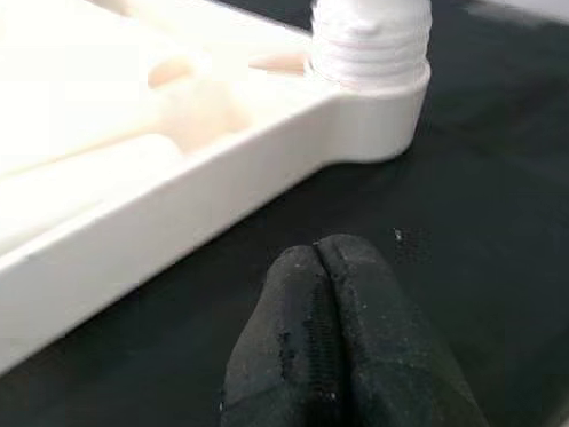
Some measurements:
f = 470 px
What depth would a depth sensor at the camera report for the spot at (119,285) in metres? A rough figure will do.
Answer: 0.17 metres.
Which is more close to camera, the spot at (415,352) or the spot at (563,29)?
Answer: The spot at (415,352).
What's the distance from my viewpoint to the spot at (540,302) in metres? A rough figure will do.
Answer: 0.18 metres.
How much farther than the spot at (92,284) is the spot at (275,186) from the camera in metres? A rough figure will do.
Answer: 0.05 metres.
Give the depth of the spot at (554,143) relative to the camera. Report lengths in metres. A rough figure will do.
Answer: 0.25 metres.
